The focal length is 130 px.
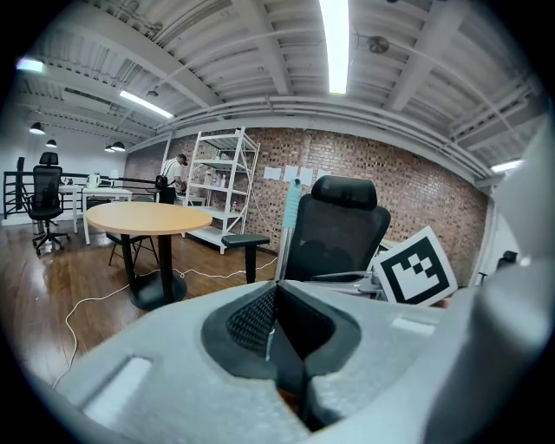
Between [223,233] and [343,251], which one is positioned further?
[223,233]

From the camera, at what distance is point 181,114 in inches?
102.91

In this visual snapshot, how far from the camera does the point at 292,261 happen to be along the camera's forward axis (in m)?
0.744

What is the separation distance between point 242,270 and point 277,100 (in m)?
2.704

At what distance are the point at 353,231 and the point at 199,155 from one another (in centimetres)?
360.6

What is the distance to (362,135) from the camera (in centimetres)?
184.8

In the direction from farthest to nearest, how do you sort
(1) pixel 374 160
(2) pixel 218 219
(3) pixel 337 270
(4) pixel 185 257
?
(2) pixel 218 219 → (1) pixel 374 160 → (4) pixel 185 257 → (3) pixel 337 270

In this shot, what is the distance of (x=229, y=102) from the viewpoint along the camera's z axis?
73.71 inches

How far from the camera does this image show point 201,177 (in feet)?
9.353

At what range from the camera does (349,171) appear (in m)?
1.982

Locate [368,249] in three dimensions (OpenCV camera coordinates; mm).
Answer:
(458, 145, 572)

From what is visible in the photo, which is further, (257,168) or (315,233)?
(257,168)

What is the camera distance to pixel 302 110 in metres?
1.837

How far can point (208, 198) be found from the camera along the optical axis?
2.781 metres

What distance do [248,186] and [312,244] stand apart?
6.787 ft

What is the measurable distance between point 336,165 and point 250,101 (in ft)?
6.167

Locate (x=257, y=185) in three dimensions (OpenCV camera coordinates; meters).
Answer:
(-0.375, -0.677, 2.442)
